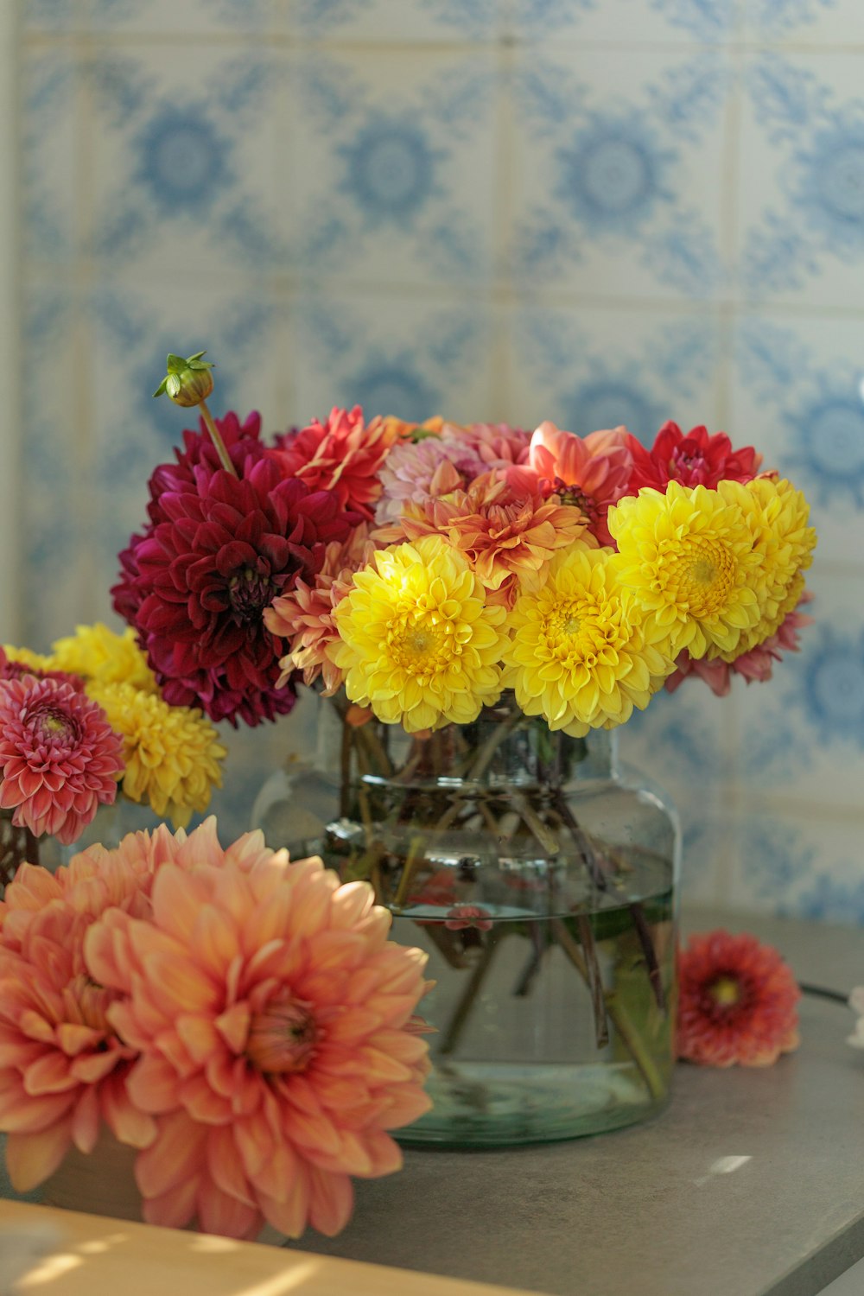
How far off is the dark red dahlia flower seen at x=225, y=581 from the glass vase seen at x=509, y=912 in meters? 0.203
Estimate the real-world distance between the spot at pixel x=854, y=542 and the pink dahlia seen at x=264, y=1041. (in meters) 0.599
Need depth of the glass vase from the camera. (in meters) 1.200
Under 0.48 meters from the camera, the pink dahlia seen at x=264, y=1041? No
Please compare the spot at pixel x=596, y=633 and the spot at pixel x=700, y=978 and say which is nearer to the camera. spot at pixel x=596, y=633
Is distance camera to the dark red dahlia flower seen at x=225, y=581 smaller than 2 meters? Yes
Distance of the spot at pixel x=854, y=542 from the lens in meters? 1.478
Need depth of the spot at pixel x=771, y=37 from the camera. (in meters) 1.453
